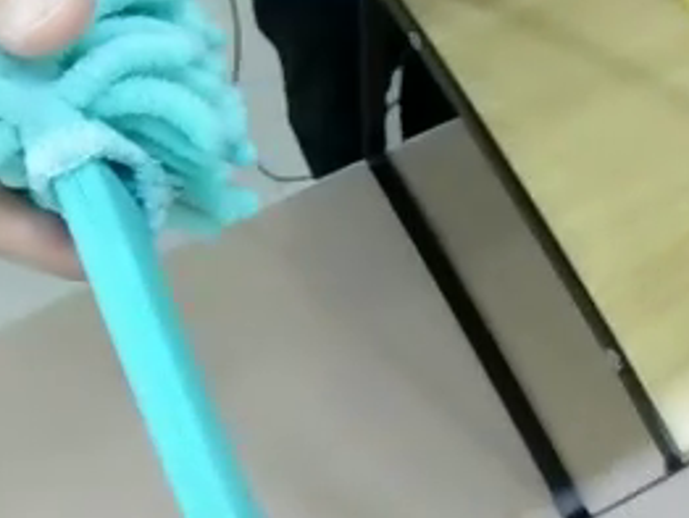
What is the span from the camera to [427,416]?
1.425 ft

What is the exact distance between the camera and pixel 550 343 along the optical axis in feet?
1.463

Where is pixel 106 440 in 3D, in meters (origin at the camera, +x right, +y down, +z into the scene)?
(-0.112, 0.085, 0.435)

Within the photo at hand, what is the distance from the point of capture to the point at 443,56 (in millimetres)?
317

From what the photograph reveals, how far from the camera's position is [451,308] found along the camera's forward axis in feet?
1.487

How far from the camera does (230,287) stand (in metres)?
0.461

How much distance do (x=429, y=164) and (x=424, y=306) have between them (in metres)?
0.076

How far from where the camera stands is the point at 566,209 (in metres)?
0.294

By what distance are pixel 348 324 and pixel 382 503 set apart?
8.6 centimetres

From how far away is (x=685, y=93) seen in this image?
12.12 inches

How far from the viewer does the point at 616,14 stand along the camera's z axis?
0.321m

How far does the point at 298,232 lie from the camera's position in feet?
1.547

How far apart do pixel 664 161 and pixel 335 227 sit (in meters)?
0.205

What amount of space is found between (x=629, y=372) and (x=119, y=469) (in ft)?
0.826

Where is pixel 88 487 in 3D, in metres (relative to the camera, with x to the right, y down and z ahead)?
(-0.119, 0.106, 0.426)

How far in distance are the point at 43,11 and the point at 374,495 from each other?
316 millimetres

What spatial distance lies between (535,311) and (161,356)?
12.64 inches

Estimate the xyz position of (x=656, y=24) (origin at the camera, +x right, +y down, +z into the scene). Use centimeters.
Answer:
(11.0, -8.3, 31.9)
